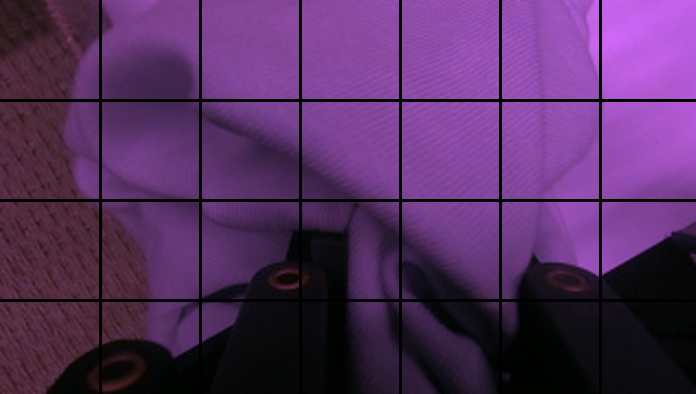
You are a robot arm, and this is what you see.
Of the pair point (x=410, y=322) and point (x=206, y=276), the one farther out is point (x=206, y=276).
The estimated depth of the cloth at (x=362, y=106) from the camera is 0.071 m.
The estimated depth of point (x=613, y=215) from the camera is 0.429 m.
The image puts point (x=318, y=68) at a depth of 0.071 m.
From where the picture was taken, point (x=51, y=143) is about 0.364 m away.
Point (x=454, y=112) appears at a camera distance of 0.073 m.
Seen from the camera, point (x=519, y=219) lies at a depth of 0.076 m.
